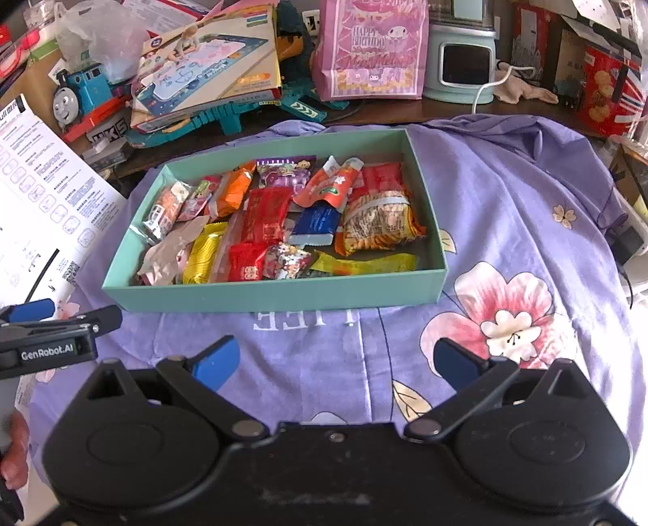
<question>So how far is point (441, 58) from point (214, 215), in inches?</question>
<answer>About 20 inches</answer>
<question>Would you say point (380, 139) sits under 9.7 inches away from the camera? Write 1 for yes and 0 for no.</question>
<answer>0</answer>
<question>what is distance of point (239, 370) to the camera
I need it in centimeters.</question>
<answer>About 27 centimeters</answer>
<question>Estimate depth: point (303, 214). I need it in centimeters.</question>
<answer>About 34 centimeters</answer>
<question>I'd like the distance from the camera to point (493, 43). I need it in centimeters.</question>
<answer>About 42 centimeters</answer>
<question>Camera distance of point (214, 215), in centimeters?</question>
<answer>About 36 centimeters</answer>
